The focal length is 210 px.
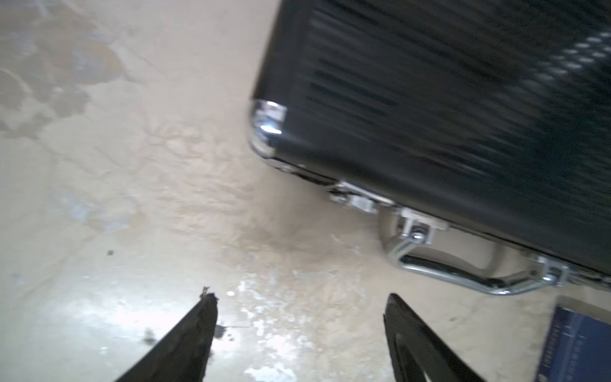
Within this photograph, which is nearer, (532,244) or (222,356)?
(532,244)

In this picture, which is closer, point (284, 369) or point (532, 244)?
point (532, 244)

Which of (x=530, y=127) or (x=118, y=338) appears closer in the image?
(x=530, y=127)

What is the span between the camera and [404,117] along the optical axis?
10.1cm

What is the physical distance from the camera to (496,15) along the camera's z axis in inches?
4.26

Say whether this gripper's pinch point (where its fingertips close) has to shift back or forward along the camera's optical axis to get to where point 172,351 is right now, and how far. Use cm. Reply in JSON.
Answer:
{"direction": "back", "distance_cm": 3.0}

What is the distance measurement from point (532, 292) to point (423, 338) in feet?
0.621

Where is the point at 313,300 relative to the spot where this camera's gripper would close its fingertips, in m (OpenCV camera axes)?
(0.008, 0.023, 0.059)

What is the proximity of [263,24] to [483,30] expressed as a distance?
0.132 m

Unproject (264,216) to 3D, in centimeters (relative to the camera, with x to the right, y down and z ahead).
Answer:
(-2.6, 1.7, 14.9)

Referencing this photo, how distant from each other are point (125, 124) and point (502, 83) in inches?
8.52

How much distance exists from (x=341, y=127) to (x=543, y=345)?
0.252 m

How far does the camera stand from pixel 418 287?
0.540 feet

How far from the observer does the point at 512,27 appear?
10.9 cm

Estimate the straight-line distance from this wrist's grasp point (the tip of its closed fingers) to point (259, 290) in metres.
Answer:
0.063

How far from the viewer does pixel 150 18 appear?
13.9 centimetres

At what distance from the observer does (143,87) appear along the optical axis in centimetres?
13.8

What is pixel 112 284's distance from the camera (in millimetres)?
136

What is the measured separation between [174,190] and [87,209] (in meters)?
0.052

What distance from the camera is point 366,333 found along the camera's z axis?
0.159 metres

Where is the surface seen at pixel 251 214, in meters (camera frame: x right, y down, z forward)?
(-0.035, 0.016, 0.148)

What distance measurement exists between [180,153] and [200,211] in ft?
0.127

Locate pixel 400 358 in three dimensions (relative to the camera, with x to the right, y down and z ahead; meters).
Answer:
(0.038, 0.061, 0.083)

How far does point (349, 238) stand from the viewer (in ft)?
0.513

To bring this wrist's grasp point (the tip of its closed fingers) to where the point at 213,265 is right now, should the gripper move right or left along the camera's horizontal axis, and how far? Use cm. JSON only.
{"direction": "left", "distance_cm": 6.0}
